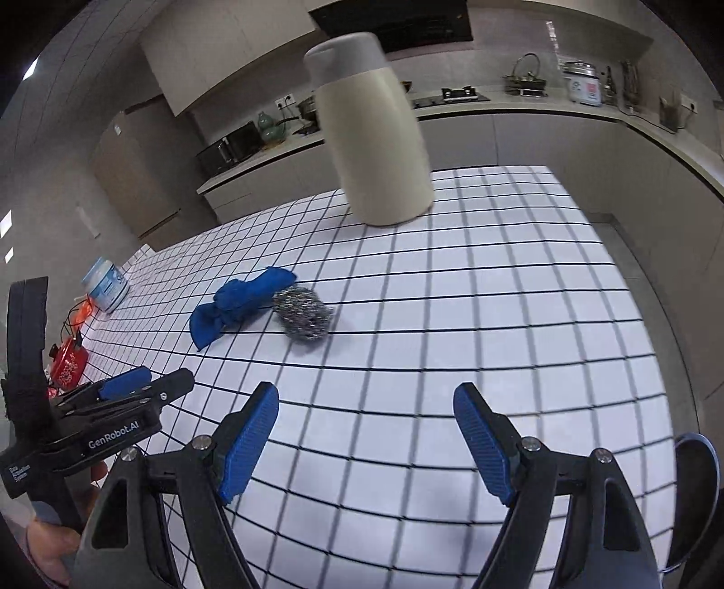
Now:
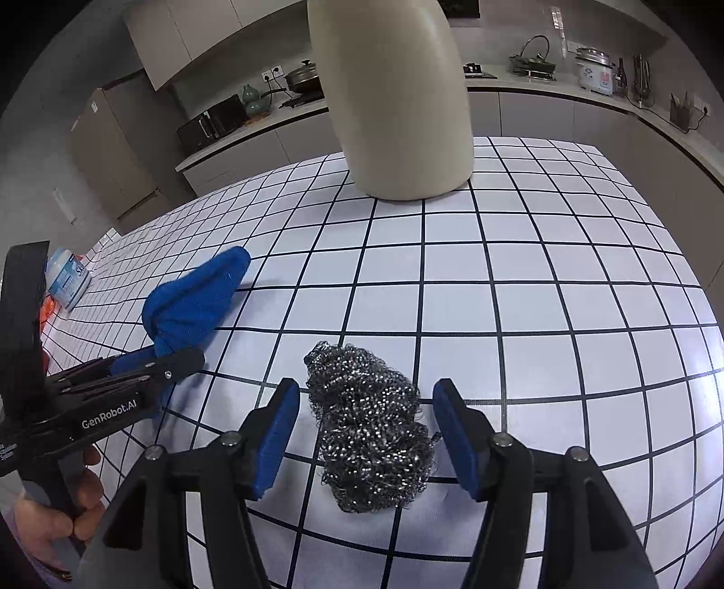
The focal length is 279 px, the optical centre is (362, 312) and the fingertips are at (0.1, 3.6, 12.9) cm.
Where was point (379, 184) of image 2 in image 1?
[367, 215]
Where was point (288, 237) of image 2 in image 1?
[308, 252]
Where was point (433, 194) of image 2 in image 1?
[402, 220]
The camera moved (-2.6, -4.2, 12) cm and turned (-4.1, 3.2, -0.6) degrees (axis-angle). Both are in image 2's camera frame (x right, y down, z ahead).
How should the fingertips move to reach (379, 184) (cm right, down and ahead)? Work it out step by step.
In image 1: (367, 215)
Lens distortion: small
With the camera's turn undone = (367, 215) rotated by (4.1, -3.2, 0.6) degrees = (352, 192)
Parallax in x = 352 − 379 = -27 px
Pixels from centre = 352 − 362 = -10 px
Depth = (focal length × move right − pixels from centre × move ahead) / parallax = (279 × (-2.6) − (-10) × 12) / (-27) = (-725.4 − (-120)) / (-27) = -605.4 / (-27) = 22.4 cm
Right of the camera ≈ 1.5 cm
Down from the camera ≈ -11.1 cm
Offset = (right, down, depth) − fingertips = (1.5, -11.1, 22.4) − (0.1, 3.6, 12.9) = (1.4, -14.7, 9.5) cm
Would closing now pinch that exact spot? no
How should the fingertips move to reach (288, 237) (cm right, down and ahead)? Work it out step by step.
In image 1: (308, 252)
Lens distortion: small
With the camera's turn undone = (308, 252) rotated by (4.1, -3.2, 0.6) degrees = (291, 229)
Parallax in y = 229 − 237 = -8 px, too small to triangulate
Estimated depth ≈ 24.1 cm
Right of the camera ≈ -6.8 cm
Down from the camera ≈ -6.8 cm
Offset = (right, down, depth) − fingertips = (-6.8, -6.8, 24.1) − (0.1, 3.6, 12.9) = (-6.9, -10.4, 11.2) cm
Would closing now pinch that exact spot? no
